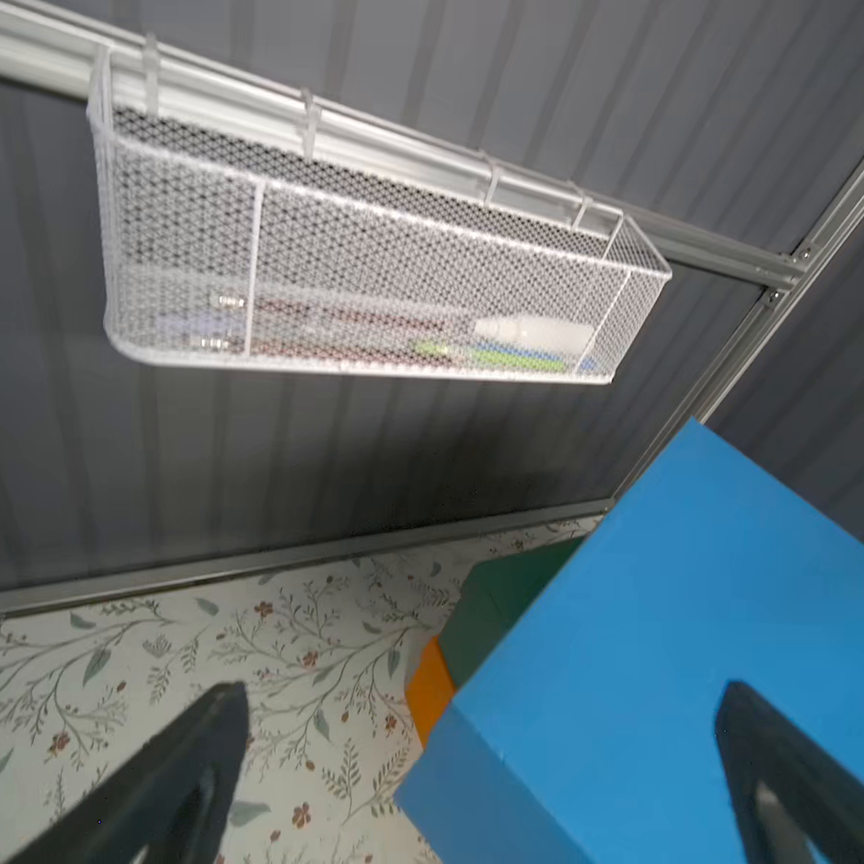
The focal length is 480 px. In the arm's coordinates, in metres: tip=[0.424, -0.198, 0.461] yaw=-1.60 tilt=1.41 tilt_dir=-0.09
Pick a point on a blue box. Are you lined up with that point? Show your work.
Blue box: pixel (714, 586)
Spot straight below the gripper: (365, 855)
Gap right in the picture ≈ 0.185 m
Gap up in the picture ≈ 0.134 m
Picture right, in the arm's axes = (cos(yaw), sin(yaw)) = (cos(-1.60), sin(-1.60)) = (-0.029, -1.000)
Picture up, in the arm's axes = (-sin(yaw), cos(yaw)) = (1.000, -0.029)
Move = gap right × picture right + gap up × picture up = 0.185 × (-0.029, -1.000) + 0.134 × (1.000, -0.029) = (0.129, -0.189) m
New position = tip + move = (0.424, -0.198) + (0.129, -0.189) = (0.553, -0.387) m
Length of the move = √(0.129² + (-0.189)²) = 0.229 m
Lined up (within 0.02 m)? 0.229 ≥ 0.02, so no
